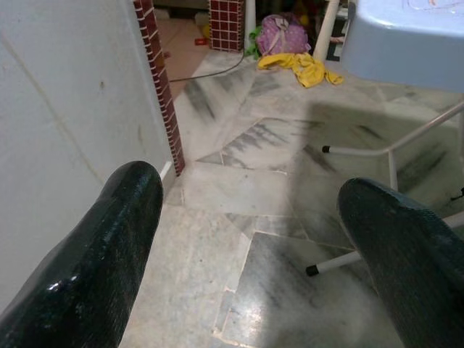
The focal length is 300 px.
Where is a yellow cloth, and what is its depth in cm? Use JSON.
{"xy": [309, 72], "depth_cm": 142.4}
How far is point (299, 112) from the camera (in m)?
1.251
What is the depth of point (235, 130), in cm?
118.1
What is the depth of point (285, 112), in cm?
125.1
